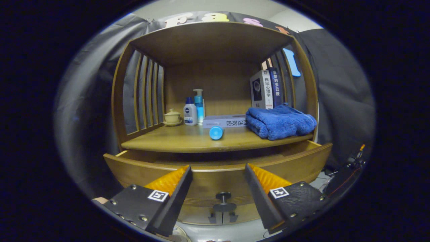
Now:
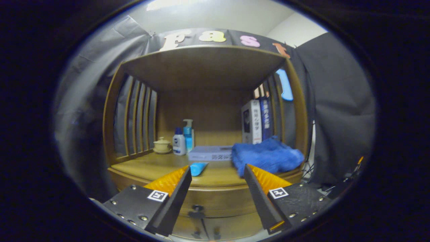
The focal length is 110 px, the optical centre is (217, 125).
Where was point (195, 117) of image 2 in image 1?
[204, 88]
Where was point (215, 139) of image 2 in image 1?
[225, 109]
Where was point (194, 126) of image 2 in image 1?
[204, 96]
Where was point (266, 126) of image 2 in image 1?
[277, 94]
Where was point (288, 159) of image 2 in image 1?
[304, 120]
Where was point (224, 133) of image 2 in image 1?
[234, 102]
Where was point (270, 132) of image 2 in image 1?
[281, 99]
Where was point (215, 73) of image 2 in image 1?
[225, 45]
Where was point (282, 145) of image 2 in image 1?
[294, 110]
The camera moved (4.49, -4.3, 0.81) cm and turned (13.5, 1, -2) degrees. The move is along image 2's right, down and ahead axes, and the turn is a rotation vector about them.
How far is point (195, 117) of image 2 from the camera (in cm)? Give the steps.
In image 1: (204, 88)
Lens distortion: too large to triangulate
Depth by eye ≈ 55.3 cm
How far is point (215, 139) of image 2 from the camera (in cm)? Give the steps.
In image 1: (225, 109)
Lens distortion: small
Corrected for the turn = (225, 109) rotated by (-13.5, -1, 2) degrees = (223, 135)
Parallax in x = 223 - 215 = 8 px, too small to triangulate
Depth by eye ≈ 55.2 cm
